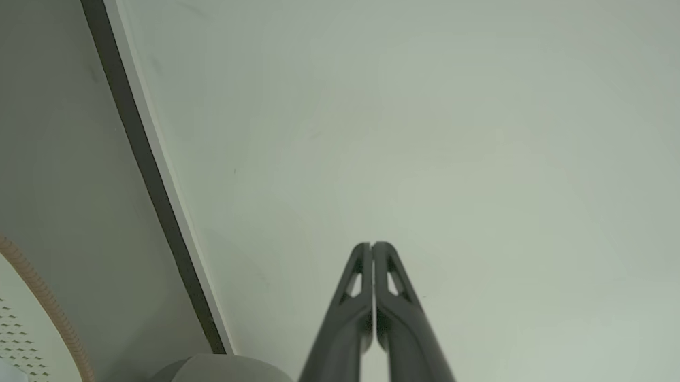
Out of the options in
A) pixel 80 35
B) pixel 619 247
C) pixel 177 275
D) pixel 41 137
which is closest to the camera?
pixel 41 137

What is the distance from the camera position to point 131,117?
2.226ft

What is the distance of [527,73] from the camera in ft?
1.844

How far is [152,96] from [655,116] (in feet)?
3.023

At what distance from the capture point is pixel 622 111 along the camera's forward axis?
22.11 inches

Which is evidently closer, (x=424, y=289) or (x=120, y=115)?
(x=120, y=115)

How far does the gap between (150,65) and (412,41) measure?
0.463 metres

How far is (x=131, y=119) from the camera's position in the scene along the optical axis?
68.0 cm

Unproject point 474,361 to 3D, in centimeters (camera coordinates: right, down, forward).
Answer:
(38.3, 48.5, 87.4)

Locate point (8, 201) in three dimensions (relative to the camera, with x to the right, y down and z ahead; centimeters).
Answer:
(-45.5, 1.4, 47.2)

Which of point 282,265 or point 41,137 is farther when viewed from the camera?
point 282,265

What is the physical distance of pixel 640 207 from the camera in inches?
24.63

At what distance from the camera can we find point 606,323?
29.82 inches

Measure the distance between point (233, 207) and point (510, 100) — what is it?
0.594 metres

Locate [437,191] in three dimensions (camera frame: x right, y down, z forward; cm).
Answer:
(20.1, 0.1, 67.4)

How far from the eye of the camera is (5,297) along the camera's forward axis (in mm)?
353

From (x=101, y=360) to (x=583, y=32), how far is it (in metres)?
1.015

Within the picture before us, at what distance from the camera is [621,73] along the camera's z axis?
539mm

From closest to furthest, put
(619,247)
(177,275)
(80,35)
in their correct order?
(80,35) → (619,247) → (177,275)

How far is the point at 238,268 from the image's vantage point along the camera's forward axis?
2.704 feet

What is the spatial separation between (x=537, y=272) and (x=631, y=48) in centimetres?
47.4

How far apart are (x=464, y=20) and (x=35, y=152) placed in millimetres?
686
